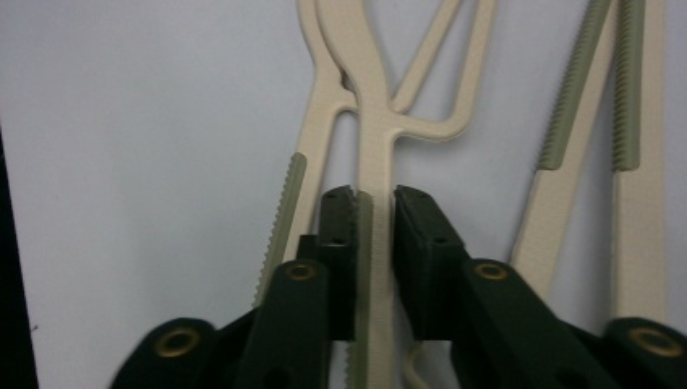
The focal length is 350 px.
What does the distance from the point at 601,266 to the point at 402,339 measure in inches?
2.41

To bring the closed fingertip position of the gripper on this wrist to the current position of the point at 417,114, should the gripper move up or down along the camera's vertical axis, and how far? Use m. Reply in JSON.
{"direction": "up", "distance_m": 0.031}

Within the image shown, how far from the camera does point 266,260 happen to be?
104mm

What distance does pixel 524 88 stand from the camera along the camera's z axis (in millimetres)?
123

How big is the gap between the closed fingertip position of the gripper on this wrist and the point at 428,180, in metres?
0.022

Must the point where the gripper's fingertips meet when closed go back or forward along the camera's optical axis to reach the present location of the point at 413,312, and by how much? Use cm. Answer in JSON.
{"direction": "back", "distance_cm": 3.4}

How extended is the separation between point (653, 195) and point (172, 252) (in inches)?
5.37

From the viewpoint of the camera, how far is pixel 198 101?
132mm

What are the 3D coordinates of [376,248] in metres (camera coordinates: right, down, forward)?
(0.008, 0.014, 0.089)

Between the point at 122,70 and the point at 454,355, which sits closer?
the point at 454,355

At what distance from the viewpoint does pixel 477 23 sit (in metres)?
0.131

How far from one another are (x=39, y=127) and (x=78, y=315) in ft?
0.249

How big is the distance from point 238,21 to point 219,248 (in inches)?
3.66

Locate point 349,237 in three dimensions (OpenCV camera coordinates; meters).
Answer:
(0.001, 0.009, 0.075)

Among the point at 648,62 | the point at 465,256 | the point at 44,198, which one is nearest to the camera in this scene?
the point at 465,256

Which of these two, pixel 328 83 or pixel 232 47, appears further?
pixel 232 47

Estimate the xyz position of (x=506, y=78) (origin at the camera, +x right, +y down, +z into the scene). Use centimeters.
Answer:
(5.8, -4.1, 12.5)

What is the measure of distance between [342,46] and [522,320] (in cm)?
9.3

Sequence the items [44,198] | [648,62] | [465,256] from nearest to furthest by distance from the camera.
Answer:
1. [465,256]
2. [648,62]
3. [44,198]

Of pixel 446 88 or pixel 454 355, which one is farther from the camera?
pixel 446 88

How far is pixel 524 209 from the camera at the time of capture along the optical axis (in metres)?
0.109

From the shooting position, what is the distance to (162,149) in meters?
0.126

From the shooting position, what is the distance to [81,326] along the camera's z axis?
0.108m

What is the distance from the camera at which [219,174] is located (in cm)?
12.1

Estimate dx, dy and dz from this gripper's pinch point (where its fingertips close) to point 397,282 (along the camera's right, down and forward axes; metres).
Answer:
(0.005, 0.016, -0.025)

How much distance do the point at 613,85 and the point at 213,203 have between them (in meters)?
0.130

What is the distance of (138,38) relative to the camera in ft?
0.474
